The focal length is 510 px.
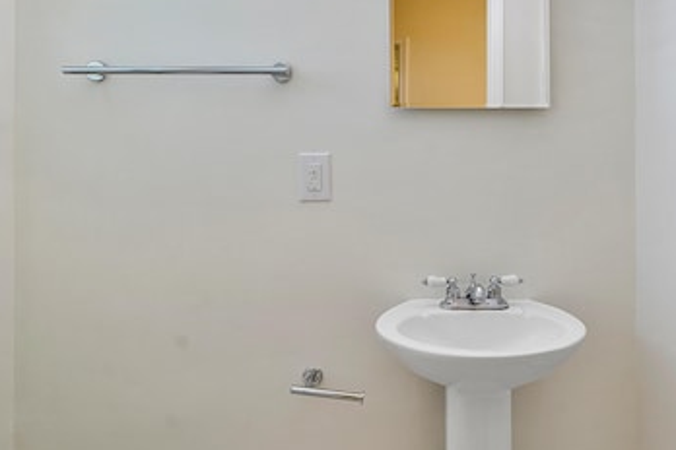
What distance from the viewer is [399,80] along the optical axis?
1.26 metres

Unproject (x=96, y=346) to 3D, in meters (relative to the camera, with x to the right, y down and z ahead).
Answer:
(-0.60, 0.30, 1.48)

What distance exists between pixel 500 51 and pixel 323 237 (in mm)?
658

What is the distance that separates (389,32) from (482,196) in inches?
19.3

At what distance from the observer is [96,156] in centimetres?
143

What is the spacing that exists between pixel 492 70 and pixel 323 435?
3.41 feet

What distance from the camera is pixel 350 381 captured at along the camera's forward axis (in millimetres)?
1369

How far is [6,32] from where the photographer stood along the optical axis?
1417mm

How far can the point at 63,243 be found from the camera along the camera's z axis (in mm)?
1465

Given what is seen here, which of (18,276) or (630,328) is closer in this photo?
(630,328)

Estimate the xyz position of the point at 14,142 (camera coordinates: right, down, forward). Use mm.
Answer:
(-809, -224, 1462)

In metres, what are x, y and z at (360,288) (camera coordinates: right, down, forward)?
(0.07, 0.16, 1.34)

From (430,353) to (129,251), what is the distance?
86 cm

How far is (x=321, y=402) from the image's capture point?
1.40 metres

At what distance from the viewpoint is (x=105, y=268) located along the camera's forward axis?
146 cm

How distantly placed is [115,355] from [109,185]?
44 cm

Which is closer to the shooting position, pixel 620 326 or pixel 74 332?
pixel 620 326

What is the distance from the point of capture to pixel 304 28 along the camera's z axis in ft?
4.27

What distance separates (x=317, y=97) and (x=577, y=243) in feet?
2.54

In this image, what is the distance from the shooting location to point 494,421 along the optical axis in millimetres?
1117

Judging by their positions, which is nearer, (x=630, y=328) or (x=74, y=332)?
(x=630, y=328)
